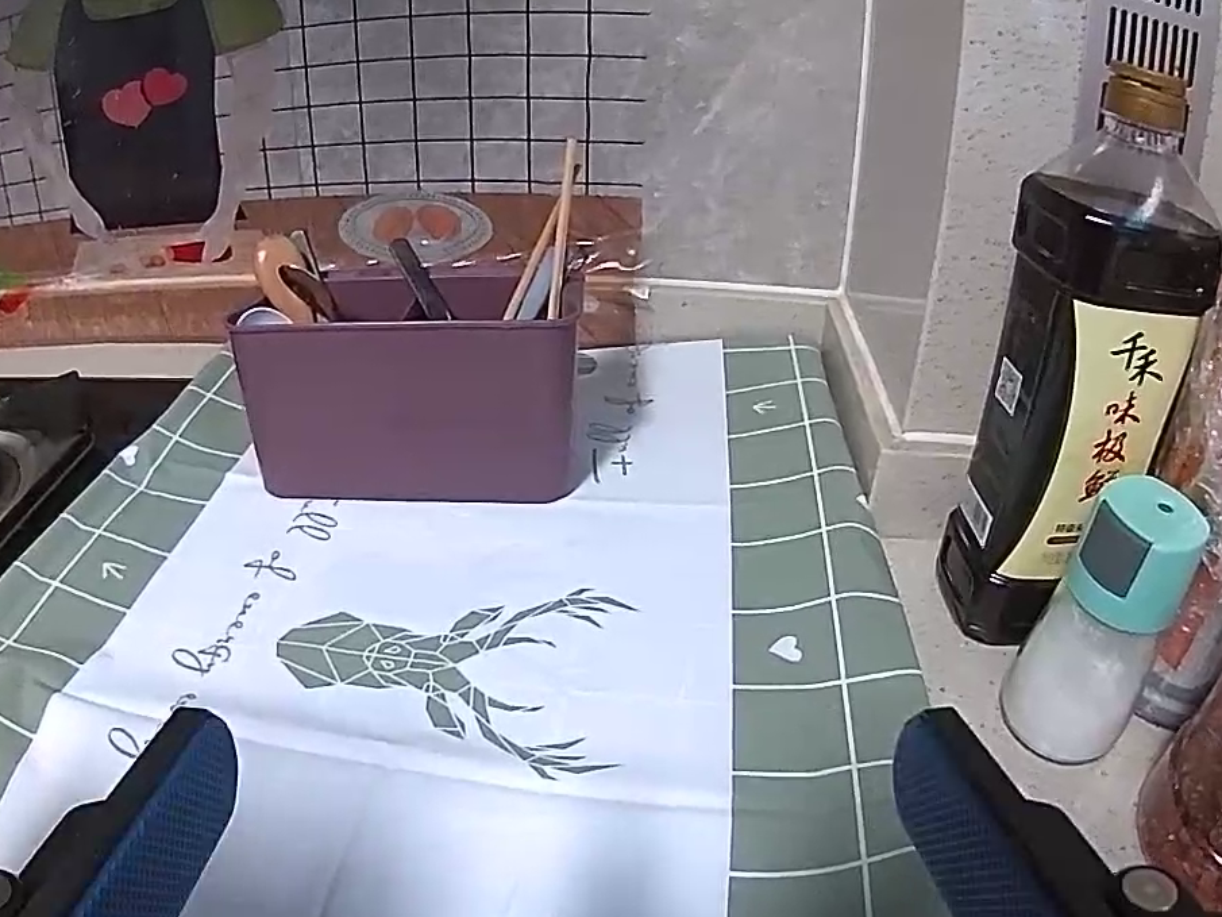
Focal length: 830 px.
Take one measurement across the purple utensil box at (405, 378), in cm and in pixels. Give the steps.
Actual span ≈ 12.8 cm
Edge pixels: (405, 282), (405, 499)
Span in pixels = 499 - 282 = 217 px
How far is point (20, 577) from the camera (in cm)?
37.9
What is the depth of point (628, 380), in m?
0.57
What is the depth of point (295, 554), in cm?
42.5
